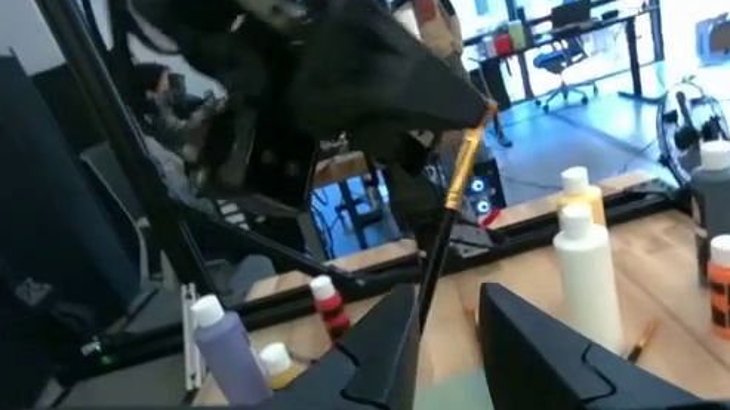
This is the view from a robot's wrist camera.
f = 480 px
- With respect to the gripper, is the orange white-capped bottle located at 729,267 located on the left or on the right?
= right
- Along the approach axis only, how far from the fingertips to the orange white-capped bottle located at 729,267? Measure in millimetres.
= 299
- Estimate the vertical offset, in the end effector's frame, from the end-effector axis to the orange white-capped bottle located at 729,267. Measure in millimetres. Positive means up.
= -134
